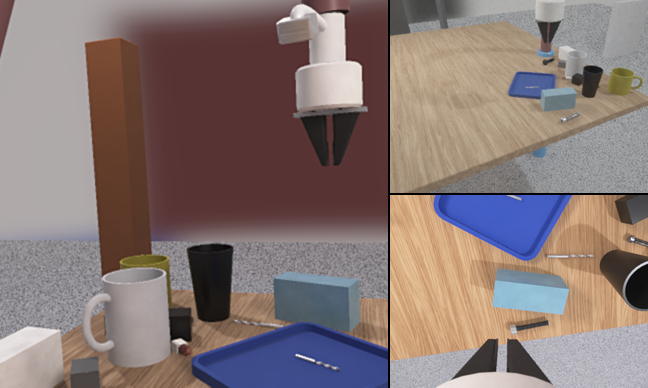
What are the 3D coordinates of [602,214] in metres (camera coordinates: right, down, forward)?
(0.131, -0.120, 0.346)

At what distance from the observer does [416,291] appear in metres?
0.38

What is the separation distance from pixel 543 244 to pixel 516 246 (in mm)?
44

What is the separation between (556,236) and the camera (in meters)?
0.36

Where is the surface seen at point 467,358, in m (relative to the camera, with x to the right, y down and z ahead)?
(-0.317, 0.411, 1.343)

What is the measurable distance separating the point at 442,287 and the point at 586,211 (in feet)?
0.88

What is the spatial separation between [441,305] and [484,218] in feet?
0.57

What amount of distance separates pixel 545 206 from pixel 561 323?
0.697ft

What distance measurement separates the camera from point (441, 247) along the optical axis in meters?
0.35

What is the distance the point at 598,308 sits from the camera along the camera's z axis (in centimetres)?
41.1

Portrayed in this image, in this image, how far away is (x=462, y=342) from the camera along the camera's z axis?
0.43 m

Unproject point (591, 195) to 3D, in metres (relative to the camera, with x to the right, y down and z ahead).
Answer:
(0.108, -0.146, 0.335)

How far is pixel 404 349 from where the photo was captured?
42.9 cm

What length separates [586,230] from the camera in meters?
0.35

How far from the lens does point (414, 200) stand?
32.6cm

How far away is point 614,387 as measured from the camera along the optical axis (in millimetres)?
1485
